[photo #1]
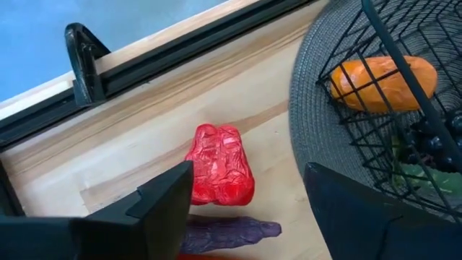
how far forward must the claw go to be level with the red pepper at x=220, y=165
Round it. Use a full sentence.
Only counting the approach direction, the red pepper at x=220, y=165 is forward of the fingertip plane by 7cm.

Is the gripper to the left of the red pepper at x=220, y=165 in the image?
Nope.

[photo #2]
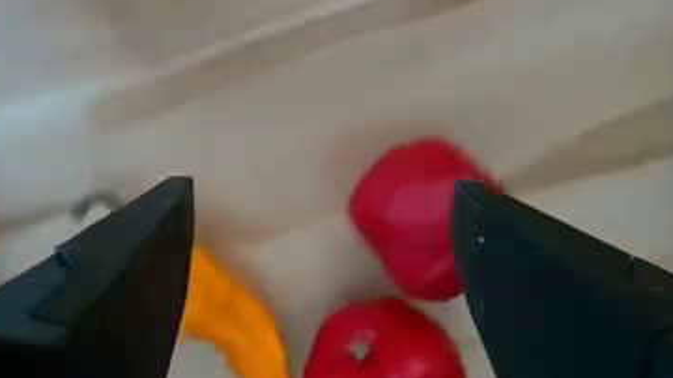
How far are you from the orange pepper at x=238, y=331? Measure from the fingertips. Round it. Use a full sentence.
The orange pepper at x=238, y=331 sits 18cm from the gripper's fingertips.

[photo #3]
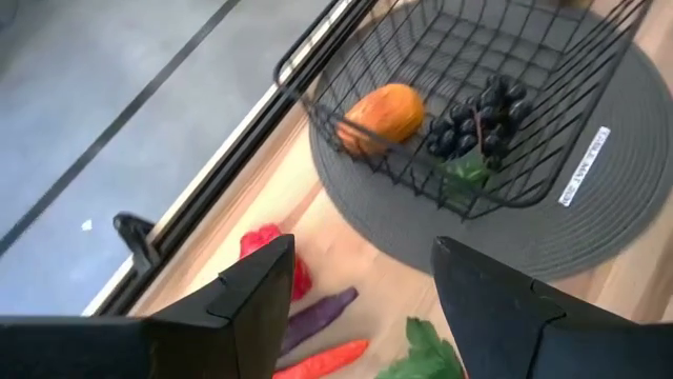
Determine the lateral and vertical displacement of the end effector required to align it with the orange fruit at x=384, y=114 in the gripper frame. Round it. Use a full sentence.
The alignment correction needed for the orange fruit at x=384, y=114 in the gripper's own frame is 3cm to the right and 1cm up.

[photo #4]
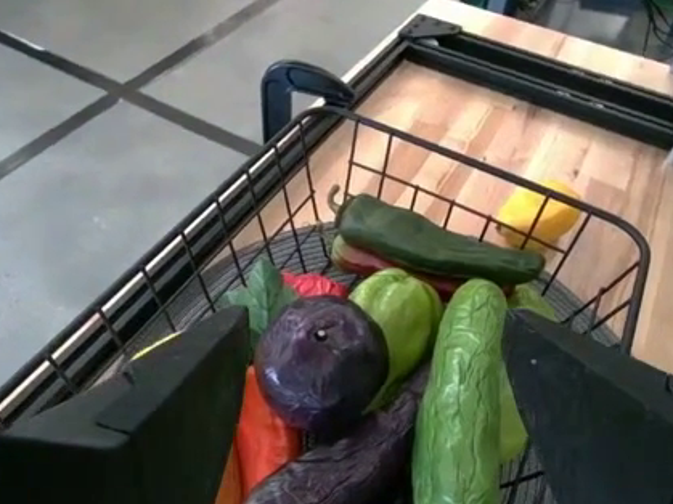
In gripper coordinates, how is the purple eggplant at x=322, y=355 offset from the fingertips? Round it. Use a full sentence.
In the tool frame, the purple eggplant at x=322, y=355 is offset from the fingertips by 2cm to the left, 8cm down and 11cm forward.

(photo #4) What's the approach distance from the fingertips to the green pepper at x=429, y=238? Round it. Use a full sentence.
The along-axis distance from the fingertips to the green pepper at x=429, y=238 works out to 21cm.

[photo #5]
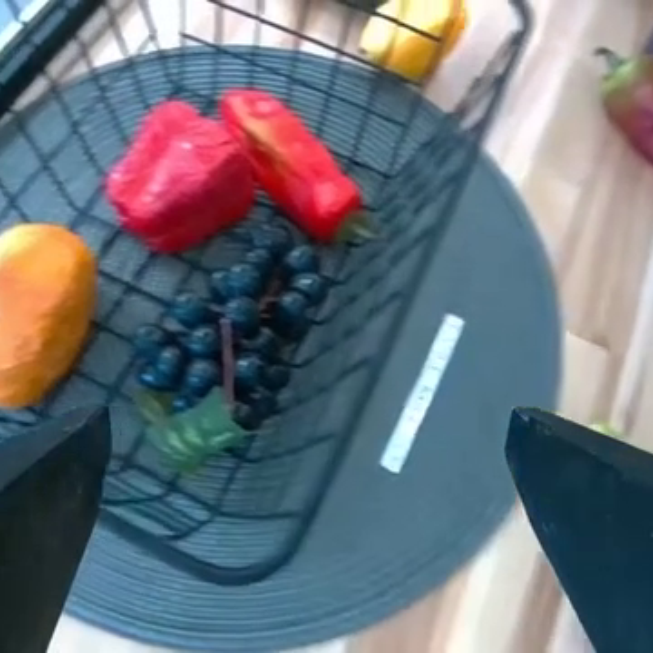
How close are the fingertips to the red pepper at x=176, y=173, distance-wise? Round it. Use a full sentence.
The Euclidean distance from the gripper fingertips to the red pepper at x=176, y=173 is 22cm.

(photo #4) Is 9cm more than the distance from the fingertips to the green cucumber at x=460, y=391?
Nope.

